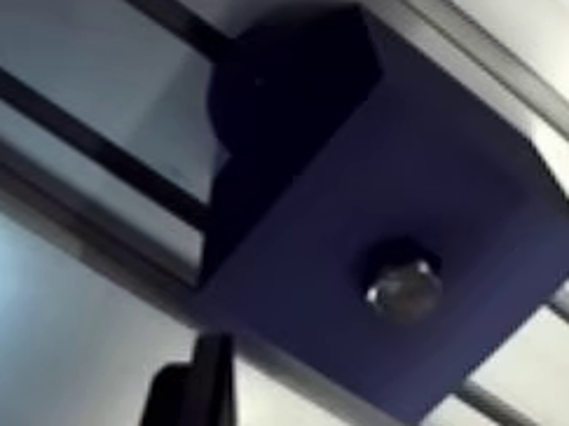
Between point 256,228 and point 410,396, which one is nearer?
point 256,228

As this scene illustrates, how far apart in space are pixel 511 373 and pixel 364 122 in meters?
0.159

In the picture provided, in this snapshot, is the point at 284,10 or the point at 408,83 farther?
the point at 284,10

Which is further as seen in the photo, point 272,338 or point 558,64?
point 558,64

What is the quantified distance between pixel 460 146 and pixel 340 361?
2.61 inches

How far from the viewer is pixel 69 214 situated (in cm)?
29.4

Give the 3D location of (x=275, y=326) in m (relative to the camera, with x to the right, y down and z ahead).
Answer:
(-0.002, 0.029, 0.230)

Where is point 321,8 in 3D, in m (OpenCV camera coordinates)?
(0.011, -0.061, 0.265)

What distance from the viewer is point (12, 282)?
11.51 inches

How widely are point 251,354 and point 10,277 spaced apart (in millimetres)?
88

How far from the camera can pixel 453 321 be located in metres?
0.232

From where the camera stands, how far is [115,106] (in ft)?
0.910

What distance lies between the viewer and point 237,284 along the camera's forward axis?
0.738 ft

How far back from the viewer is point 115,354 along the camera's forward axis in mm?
306

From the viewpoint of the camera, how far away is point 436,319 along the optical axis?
0.231 meters

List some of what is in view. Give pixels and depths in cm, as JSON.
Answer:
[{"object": "bolt", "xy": [406, 289], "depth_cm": 21.8}]

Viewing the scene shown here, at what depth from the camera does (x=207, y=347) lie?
160 mm

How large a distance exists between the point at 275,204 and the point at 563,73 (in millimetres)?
115
